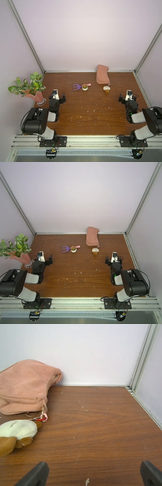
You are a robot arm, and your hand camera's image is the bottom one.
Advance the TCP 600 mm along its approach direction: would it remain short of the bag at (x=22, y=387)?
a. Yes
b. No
b
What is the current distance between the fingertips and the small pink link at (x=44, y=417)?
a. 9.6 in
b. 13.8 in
a
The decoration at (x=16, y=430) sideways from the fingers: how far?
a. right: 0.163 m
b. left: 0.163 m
b
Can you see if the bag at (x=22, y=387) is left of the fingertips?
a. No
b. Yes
b
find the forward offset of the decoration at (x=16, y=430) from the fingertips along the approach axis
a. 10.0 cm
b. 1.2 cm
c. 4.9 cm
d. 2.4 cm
a
